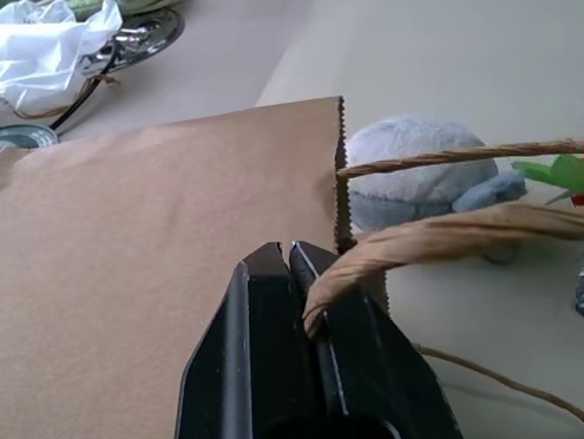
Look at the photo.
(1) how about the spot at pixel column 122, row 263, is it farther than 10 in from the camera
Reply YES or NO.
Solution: NO
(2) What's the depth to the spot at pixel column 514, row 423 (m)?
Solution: 0.214
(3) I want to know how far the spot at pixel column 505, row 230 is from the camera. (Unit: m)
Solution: 0.069
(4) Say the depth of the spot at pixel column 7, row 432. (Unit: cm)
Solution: 11.7
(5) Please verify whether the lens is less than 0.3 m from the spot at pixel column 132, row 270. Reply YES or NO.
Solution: YES
